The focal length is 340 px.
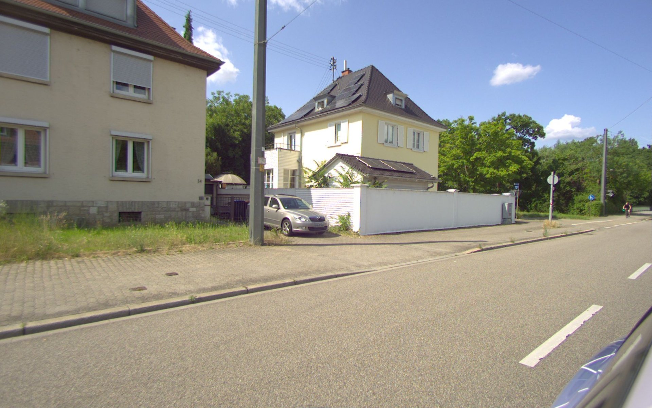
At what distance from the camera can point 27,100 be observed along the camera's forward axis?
11.1m

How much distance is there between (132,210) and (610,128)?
53216 mm

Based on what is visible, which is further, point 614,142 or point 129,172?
point 614,142

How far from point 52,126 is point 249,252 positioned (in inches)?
342

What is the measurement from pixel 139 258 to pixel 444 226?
14511 mm

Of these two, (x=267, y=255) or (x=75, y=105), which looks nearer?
(x=267, y=255)

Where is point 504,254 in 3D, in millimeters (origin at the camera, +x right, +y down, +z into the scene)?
(5414, 1558, 9979)

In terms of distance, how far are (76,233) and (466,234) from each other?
14317mm

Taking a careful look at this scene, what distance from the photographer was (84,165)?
12134 mm

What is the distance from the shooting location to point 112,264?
688cm

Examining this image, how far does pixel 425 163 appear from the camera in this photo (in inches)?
1018

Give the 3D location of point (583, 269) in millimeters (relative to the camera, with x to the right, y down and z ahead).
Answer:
(6009, 1528, 7742)

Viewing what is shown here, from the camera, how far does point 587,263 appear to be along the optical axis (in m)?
8.60

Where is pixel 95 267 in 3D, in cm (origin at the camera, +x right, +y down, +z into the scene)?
(-446, 127, 664)

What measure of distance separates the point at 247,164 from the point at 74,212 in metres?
26.5

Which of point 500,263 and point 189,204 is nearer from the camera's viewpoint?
point 500,263

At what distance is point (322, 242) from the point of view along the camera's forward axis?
1112cm

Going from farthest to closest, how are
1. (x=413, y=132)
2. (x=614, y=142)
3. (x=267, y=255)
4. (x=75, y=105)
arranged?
1. (x=614, y=142)
2. (x=413, y=132)
3. (x=75, y=105)
4. (x=267, y=255)

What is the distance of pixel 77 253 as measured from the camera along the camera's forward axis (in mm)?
7441

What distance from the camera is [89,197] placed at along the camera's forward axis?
40.3 feet

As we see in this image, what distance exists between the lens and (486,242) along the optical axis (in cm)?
1209

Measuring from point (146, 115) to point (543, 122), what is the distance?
168ft

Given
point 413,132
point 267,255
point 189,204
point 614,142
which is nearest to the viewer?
point 267,255
